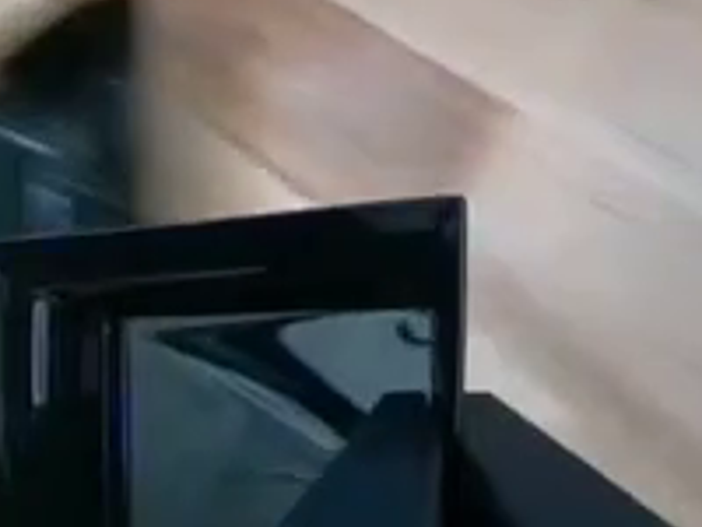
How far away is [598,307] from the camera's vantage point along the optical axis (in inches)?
8.62

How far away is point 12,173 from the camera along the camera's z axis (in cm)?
31.4

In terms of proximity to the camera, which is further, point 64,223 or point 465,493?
point 64,223

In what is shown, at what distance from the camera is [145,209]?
11.96 inches

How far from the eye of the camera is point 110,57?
0.298 meters

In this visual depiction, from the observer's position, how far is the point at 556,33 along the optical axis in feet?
0.772

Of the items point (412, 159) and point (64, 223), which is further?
point (64, 223)

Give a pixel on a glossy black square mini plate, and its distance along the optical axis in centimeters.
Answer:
[201,398], 12.4 centimeters

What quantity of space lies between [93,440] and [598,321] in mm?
120

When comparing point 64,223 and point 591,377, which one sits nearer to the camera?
point 591,377

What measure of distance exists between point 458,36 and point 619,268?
0.068 meters

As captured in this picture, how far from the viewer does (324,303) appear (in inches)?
4.66

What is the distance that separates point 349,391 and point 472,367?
120 mm

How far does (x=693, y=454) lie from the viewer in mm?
202

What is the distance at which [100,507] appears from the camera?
0.415ft

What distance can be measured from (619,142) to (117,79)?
138mm

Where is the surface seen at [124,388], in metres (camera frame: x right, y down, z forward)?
(-0.025, 0.014, 0.127)

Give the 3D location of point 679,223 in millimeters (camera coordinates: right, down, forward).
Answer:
(61, -8, 211)
